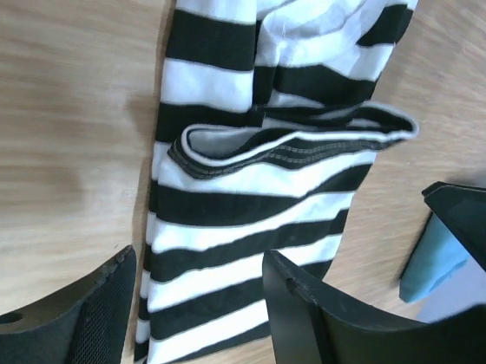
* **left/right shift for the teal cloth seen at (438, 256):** Right 29 cm.
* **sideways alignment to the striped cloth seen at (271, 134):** Right 3 cm.
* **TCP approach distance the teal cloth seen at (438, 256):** 14 cm.
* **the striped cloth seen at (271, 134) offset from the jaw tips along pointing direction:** 5 cm.
